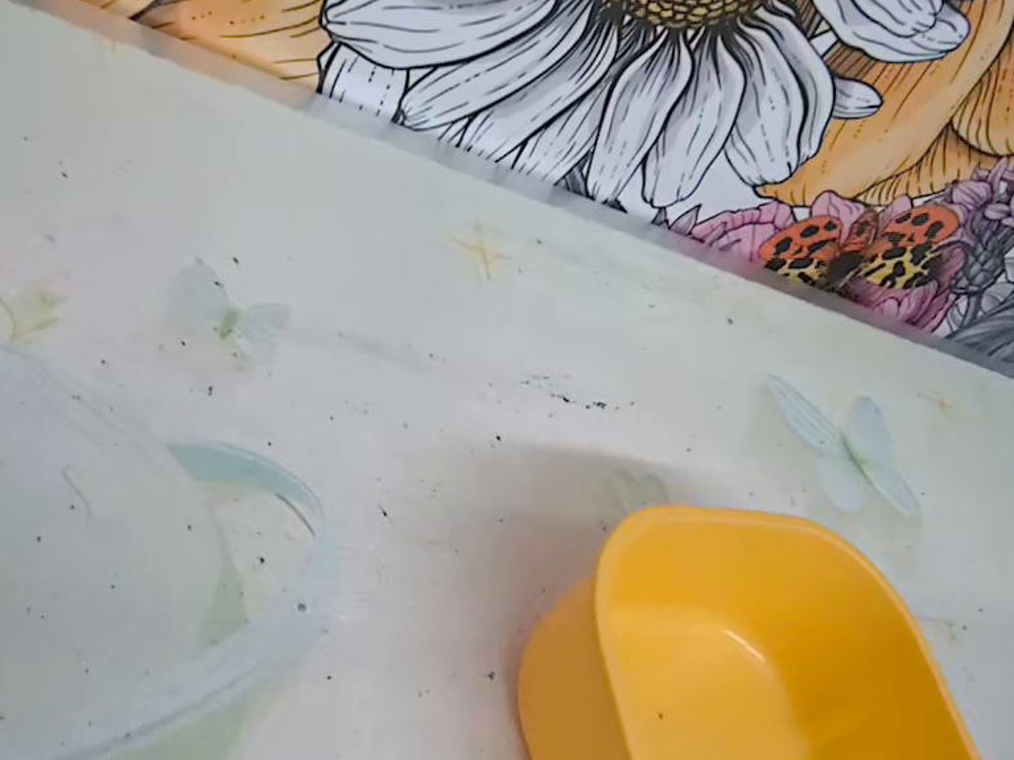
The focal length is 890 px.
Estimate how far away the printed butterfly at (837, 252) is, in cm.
65.3
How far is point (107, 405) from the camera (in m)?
0.295
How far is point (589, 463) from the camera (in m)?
0.402
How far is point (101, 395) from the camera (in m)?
0.296
